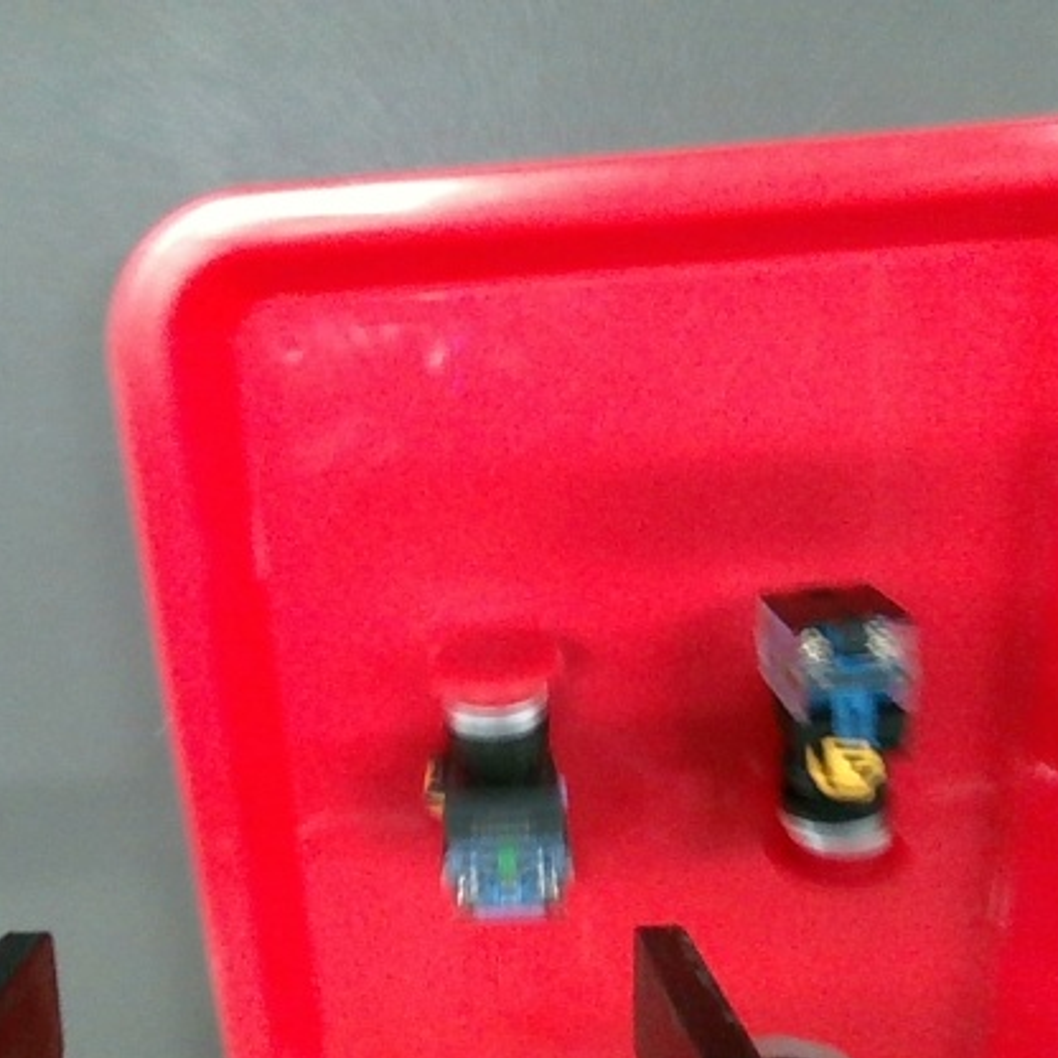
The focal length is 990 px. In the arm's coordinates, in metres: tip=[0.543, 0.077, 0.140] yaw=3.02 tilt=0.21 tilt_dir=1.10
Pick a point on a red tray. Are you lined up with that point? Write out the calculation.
Red tray: at (588, 405)
Where the gripper would land: (411, 696)
Error right in the picture ≈ 0.051 m
Error up in the picture ≈ 0.086 m
Picture right, in the arm's axes = (cos(yaw), sin(yaw)) = (cos(3.02), sin(3.02)) = (-0.993, 0.121)
Picture up, in the arm's axes = (-sin(yaw), cos(yaw)) = (-0.121, -0.993)
Move = error right × picture right + error up × picture up = 0.051 × (-0.993, 0.121) + 0.086 × (-0.121, -0.993) = (-0.061, -0.079) m
Goal = tip + move = (0.543, 0.077) + (-0.061, -0.079) = (0.482, -0.002) m
Length of the move = √((-0.061)² + (-0.079)²) = 0.100 m
Lined up (within 0.02 m)? 0.100 ≥ 0.02, so no
